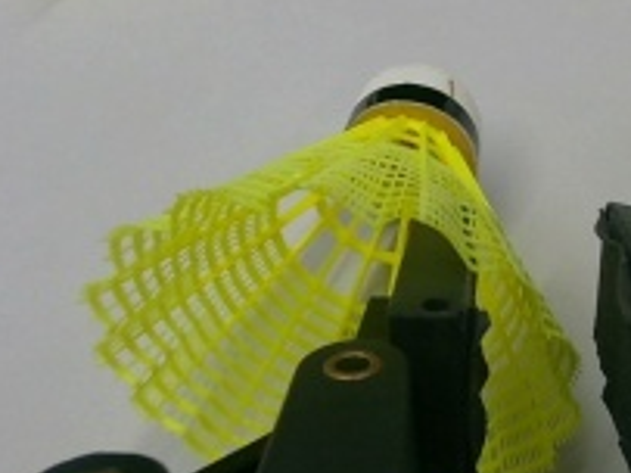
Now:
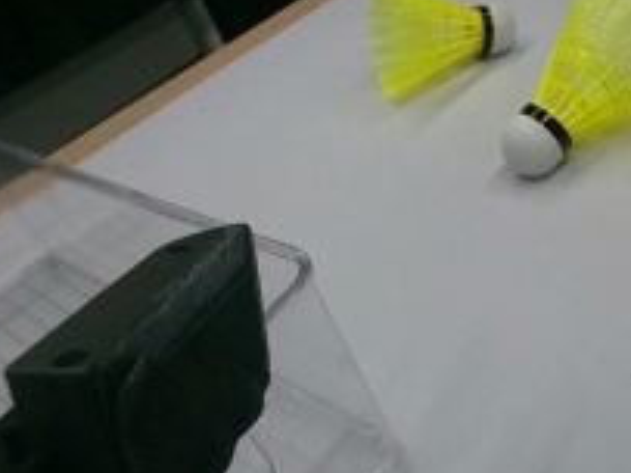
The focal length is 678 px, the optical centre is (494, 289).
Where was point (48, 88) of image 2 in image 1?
out of view
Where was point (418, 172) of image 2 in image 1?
[7, 123]
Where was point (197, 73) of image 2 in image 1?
out of view
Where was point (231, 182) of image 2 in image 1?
out of view
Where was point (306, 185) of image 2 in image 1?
out of view
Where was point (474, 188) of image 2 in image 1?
[96, 173]
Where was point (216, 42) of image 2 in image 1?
out of view
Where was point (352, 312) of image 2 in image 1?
out of view
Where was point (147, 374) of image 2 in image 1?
on the gripper
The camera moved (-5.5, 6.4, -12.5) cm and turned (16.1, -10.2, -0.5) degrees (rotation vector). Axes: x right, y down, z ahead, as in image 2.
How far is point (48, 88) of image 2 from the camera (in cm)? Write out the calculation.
Same point in image 1: out of view, so can't triangulate
Estimated depth ≈ 162.6 cm
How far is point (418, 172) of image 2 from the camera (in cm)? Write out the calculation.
Same point in image 1: (7, 123)
Lens distortion: small
With the camera's turn undone = (7, 123) rotated by (-16.1, 10.2, 0.5) degrees = (181, 321)
Parallax in x = 181 − 418 = -237 px
Pixels from centre = 181 − 494 = -313 px
Depth = (focal length × move right − pixels from centre × move ahead) / parallax = (678 × (-5.5) − (-313) × (-12.5)) / (-237) = (-3729 − 3912.5) / (-237) = -7641.5 / (-237) = 32.2 cm
